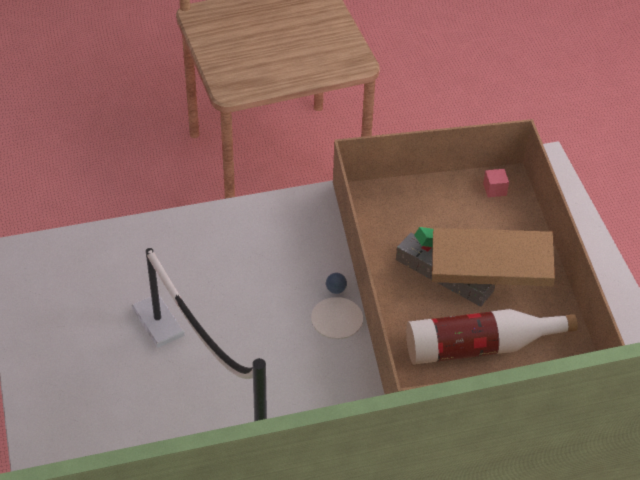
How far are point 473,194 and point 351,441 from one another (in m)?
1.089

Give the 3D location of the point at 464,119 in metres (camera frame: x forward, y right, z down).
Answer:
(3.774, 0.427, -0.356)

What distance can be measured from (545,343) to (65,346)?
86.4 centimetres

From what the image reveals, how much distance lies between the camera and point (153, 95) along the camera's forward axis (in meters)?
3.818

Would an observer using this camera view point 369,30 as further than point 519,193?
Yes

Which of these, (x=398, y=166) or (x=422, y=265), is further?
(x=398, y=166)

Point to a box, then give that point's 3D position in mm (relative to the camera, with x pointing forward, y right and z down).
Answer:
[493, 257], at (2314, 314, 32)

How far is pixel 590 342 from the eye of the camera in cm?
231.2

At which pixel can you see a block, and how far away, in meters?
(496, 183), 2.522 meters

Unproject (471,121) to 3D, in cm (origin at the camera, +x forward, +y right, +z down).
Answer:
(376.9, 44.7, -35.0)

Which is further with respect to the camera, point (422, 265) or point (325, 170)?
point (325, 170)

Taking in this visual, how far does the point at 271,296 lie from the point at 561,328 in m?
0.532

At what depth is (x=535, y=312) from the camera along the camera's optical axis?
92.75 inches

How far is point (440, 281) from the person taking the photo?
91.06 inches

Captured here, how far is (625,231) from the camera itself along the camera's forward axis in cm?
348.8

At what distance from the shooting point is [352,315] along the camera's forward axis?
2.341 metres

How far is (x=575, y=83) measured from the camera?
3.892 m

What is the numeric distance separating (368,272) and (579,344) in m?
0.408

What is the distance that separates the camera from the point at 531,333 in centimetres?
225.7
